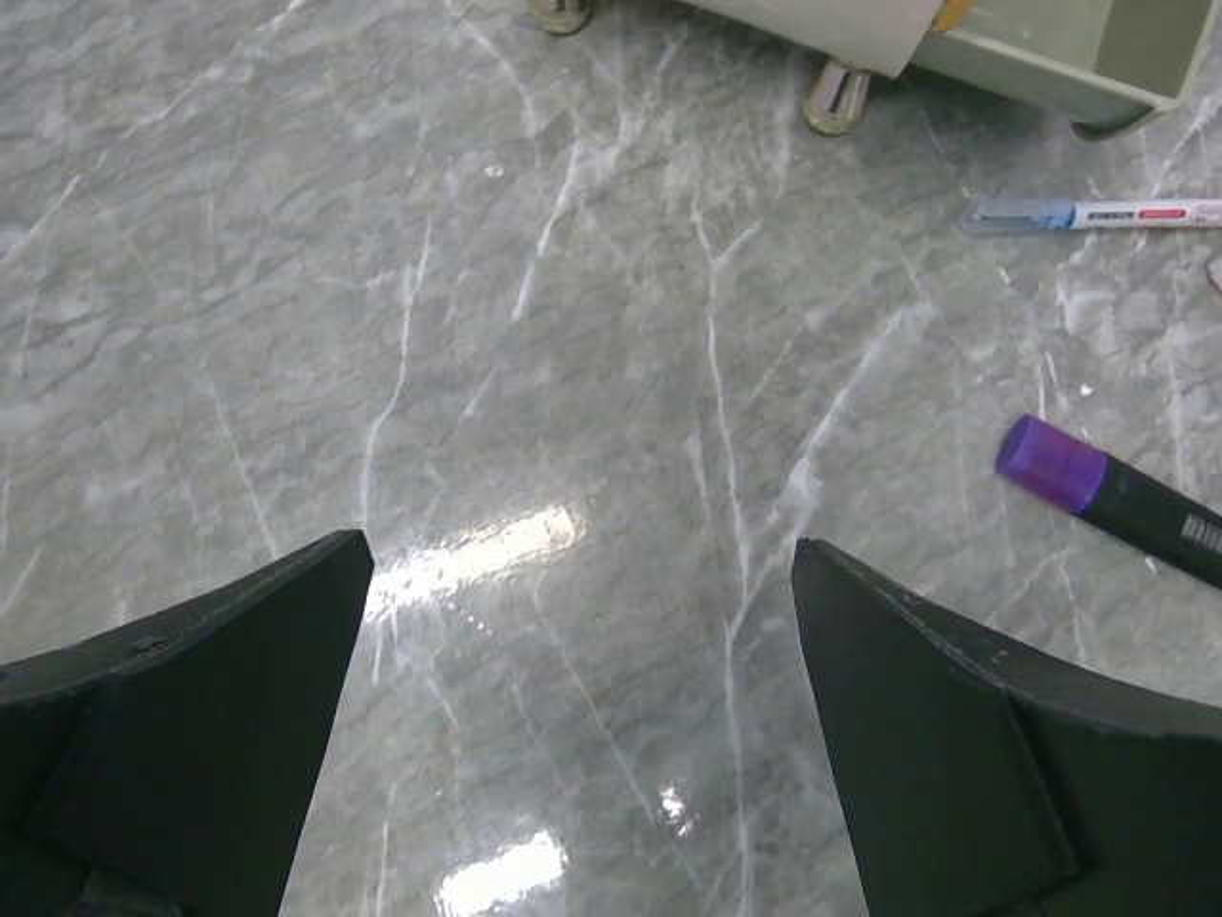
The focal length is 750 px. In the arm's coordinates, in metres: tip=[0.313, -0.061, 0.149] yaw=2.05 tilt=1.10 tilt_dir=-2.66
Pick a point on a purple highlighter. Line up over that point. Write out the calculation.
Purple highlighter: pixel (1075, 476)
Spot straight below the gripper: (594, 588)
Error right in the image ≈ 0.177 m
Error up in the image ≈ 0.041 m
Image right, in the arm's axes = (cos(yaw), sin(yaw)) = (cos(2.05), sin(2.05)) = (-0.461, 0.887)
Image up, in the arm's axes = (-sin(yaw), cos(yaw)) = (-0.887, -0.461)
Move = error right * image right + error up * image up = 0.177 * (-0.461, 0.887) + 0.041 * (-0.887, -0.461) = (-0.118, 0.138) m
Target = tip + move = (0.313, -0.061) + (-0.118, 0.138) = (0.195, 0.077) m
Length of the move = sqrt((-0.118)^2 + 0.138^2) = 0.182 m
Lined up already (within 0.02 m)? 0.182 >= 0.02, so no
